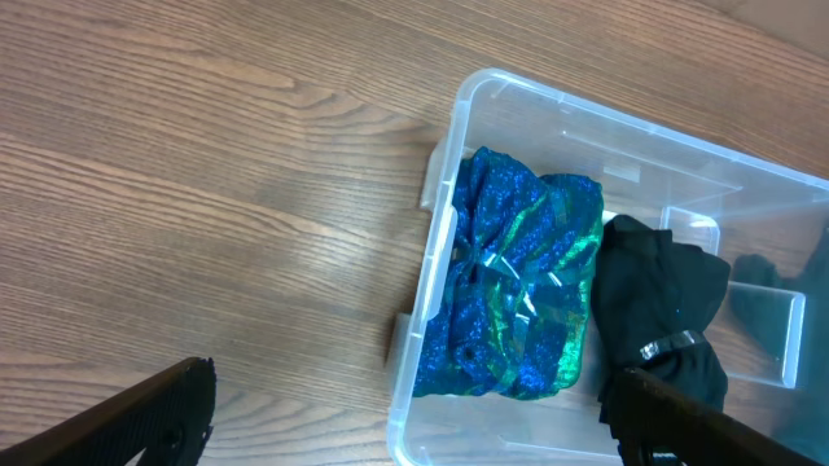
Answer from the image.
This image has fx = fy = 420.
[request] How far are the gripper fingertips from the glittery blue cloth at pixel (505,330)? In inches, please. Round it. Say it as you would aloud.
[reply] Ten inches.
